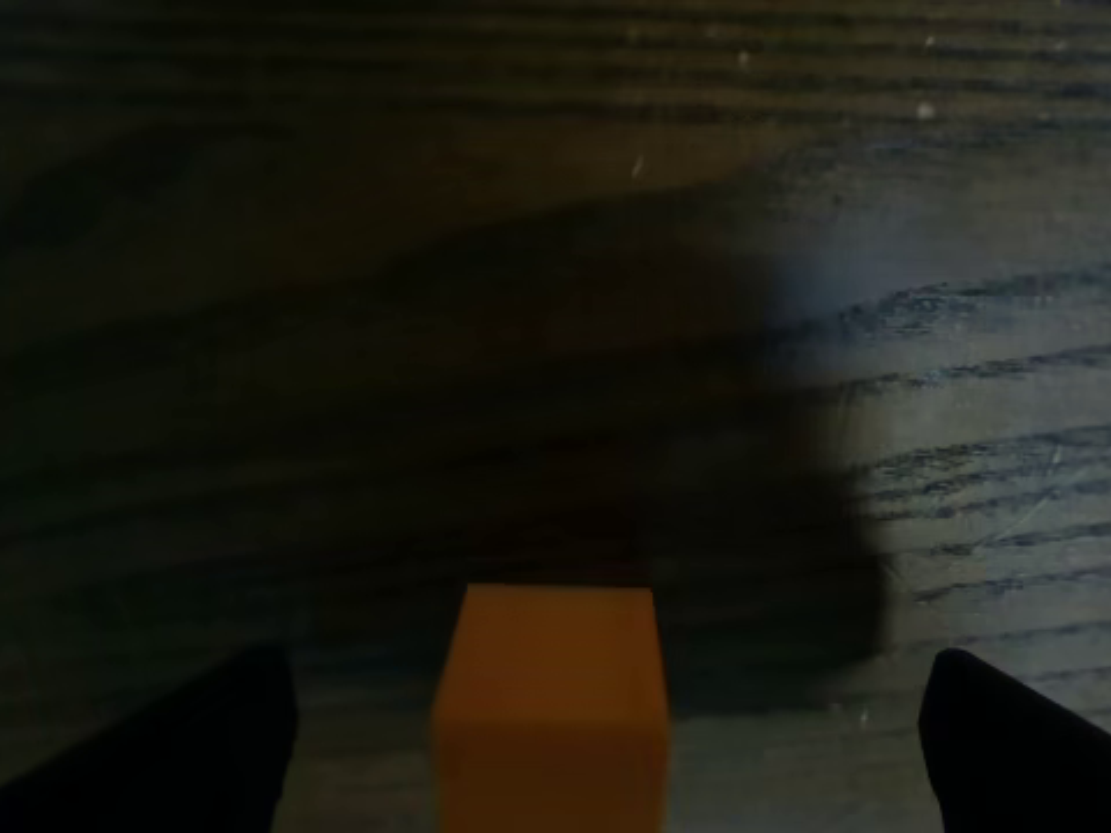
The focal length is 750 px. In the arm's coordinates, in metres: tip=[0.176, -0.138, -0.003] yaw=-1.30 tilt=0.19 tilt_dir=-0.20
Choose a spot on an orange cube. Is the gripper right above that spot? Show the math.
Orange cube: at (549, 709)
Spot straight below the gripper: (601, 696)
Offset right in the picture: about -0.006 m
Offset up in the picture: about 0.013 m
Picture right, in the arm's axes = (cos(yaw), sin(yaw)) = (cos(-1.30), sin(-1.30)) = (0.267, -0.964)
Picture up, in the arm's axes = (-sin(yaw), cos(yaw)) = (0.964, 0.267)
Move = offset right * picture right + offset up * picture up = -0.006 * (0.267, -0.964) + 0.013 * (0.964, 0.267) = (0.011, 0.009) m
Target = tip + move = (0.176, -0.138) + (0.011, 0.009) = (0.187, -0.129) m
Distance to move = sqrt(0.011^2 + 0.009^2) = 0.014 m
Lined up (within 0.02 m)? 0.014 < 0.02, so yes
